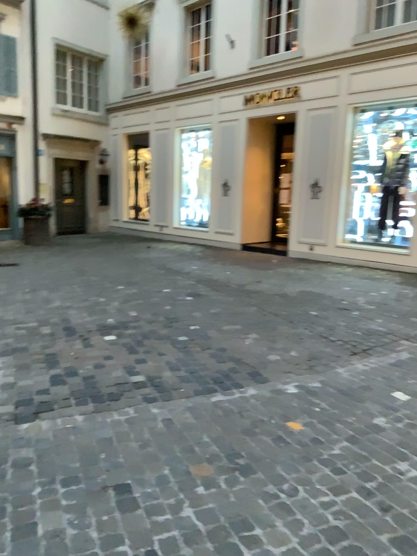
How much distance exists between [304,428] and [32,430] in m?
1.50

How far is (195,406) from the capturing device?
2871mm

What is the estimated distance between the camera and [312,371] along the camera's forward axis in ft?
11.4

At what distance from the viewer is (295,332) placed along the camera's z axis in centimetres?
437

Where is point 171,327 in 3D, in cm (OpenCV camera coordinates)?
(-34, 53, 439)

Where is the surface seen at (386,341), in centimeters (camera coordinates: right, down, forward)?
(161, 62, 419)

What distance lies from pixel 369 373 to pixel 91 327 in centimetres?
246

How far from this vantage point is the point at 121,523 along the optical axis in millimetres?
1821

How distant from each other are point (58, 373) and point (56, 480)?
128cm

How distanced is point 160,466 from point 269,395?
1055 millimetres

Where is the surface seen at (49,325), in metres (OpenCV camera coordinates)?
(-1.47, 0.50, 4.33)

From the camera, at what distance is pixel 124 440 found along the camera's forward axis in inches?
96.2

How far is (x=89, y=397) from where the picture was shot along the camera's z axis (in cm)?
295

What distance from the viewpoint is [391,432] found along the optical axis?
256cm

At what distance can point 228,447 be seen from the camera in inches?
94.2

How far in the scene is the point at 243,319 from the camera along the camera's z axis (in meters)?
4.70

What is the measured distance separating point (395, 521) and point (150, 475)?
105 cm

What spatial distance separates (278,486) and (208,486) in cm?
31
